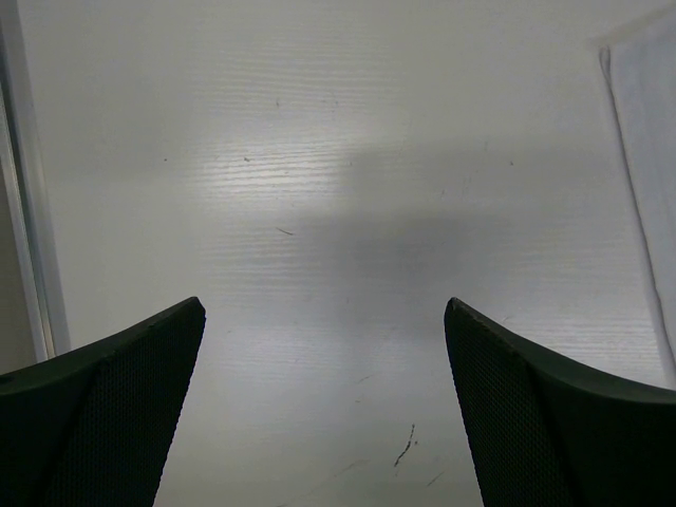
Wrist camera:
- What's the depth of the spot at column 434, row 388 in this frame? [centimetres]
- Roughly 32.0 cm from the viewpoint.
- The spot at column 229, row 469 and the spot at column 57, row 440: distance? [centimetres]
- Somewhere around 30.7 cm.
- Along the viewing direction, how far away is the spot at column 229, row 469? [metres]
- About 0.341 m from the camera.
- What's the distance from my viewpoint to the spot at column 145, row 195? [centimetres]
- 30.2 cm from the camera.
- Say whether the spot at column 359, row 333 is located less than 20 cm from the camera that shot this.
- No.
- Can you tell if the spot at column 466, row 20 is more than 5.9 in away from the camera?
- Yes.
